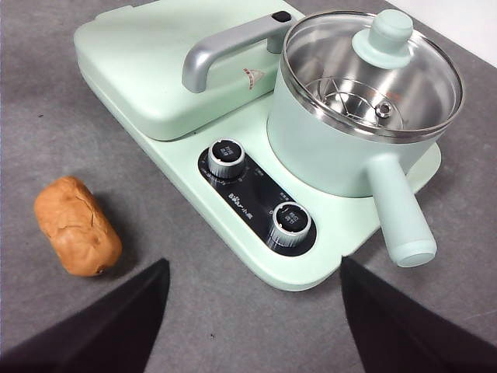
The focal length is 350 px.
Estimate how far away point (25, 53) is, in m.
0.460
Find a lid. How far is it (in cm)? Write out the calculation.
Location: (390, 85)
Edge pixels: (283, 76), (459, 76)
Size in the image = 459 - 283 = 176 px
Physical size ≈ 15.3 cm
Depth = focal length · physical size / size in the image = 350 · 15.3 / 176 = 30.4 cm
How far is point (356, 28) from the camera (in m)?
0.329
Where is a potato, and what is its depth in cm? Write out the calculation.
Location: (87, 245)
Edge pixels: (50, 184), (102, 271)
Size in the image = √((102 - 50)² + (271 - 184)²) = 101 px
Physical size ≈ 8.9 cm
Depth = focal length · physical size / size in the image = 350 · 8.9 / 101 = 30.8 cm
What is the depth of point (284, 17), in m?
0.357
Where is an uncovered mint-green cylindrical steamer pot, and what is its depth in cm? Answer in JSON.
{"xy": [331, 130], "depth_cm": 27.4}
